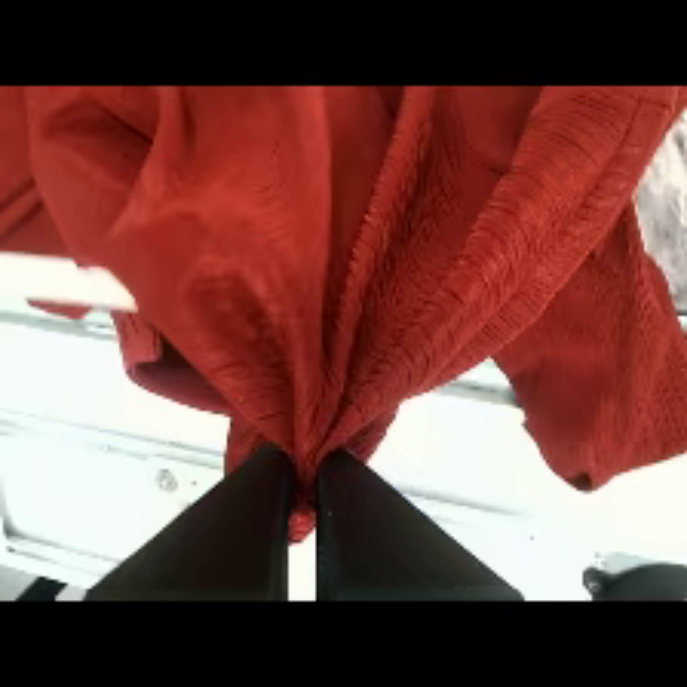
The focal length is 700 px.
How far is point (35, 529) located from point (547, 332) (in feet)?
1.596

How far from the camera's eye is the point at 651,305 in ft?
1.239

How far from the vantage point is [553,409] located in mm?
425

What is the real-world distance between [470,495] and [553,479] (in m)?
0.055

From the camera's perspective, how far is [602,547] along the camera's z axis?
0.455m

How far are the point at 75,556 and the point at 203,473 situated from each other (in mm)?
188

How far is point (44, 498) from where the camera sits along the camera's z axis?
0.632 m

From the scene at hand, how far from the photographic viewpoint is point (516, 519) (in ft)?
1.542

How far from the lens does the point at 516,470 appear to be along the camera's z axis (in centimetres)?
45.8

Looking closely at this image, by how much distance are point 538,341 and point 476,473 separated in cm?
10.0

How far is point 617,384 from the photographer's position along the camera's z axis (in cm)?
40.0

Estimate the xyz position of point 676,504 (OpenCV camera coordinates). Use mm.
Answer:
(229, 75, 428)

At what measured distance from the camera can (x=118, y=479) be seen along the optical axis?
1.934 ft

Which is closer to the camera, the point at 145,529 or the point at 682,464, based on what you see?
the point at 682,464

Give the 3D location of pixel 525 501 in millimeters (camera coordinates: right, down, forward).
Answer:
(150, 79, 463)

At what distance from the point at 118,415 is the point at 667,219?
403 millimetres

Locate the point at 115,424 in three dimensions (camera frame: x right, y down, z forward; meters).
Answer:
(-0.147, 0.035, 0.566)

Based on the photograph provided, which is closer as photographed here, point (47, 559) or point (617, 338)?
point (617, 338)

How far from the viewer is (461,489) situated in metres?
0.477

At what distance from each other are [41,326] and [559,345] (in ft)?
1.257

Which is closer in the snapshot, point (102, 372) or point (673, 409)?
point (673, 409)
